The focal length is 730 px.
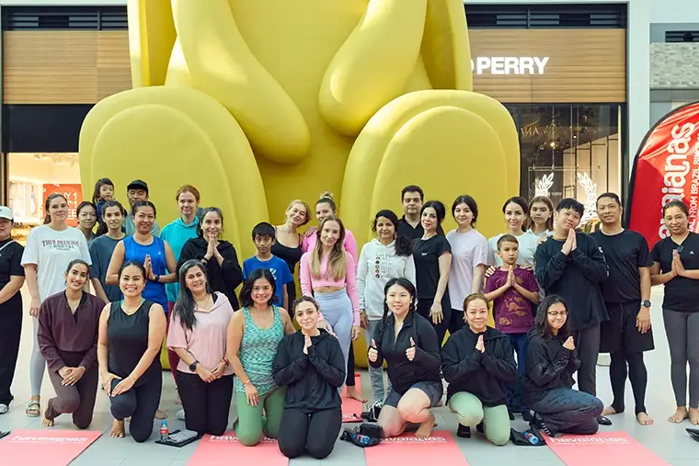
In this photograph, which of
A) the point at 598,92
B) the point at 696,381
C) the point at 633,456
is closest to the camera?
the point at 633,456

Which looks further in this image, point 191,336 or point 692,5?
point 692,5

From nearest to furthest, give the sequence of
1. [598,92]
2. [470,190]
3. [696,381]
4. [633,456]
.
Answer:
1. [633,456]
2. [696,381]
3. [470,190]
4. [598,92]

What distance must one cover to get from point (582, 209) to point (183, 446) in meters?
2.41

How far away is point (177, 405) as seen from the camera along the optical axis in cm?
438

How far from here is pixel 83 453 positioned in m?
3.47

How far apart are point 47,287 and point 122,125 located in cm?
126

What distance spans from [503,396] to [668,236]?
4.41ft

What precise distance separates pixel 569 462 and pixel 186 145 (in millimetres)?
3002

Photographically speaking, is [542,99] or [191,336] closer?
[191,336]

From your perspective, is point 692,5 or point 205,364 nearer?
point 205,364

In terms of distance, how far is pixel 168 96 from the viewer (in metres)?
4.86

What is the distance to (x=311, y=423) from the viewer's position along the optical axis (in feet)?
11.3

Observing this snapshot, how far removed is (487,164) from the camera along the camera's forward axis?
198 inches

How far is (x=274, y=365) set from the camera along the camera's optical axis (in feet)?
11.8

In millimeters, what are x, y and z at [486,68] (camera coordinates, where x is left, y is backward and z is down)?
(-2302, -12524, -2779)

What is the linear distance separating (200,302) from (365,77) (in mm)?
2186

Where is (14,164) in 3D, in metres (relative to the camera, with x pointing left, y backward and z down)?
(5.82, -12.57, -1.18)

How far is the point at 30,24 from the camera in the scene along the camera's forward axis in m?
12.3

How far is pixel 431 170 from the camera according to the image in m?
4.96

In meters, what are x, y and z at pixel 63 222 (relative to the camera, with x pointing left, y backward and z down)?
(1.63, -4.15, -0.06)

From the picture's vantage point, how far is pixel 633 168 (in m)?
6.00

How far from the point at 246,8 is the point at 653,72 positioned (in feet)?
30.6
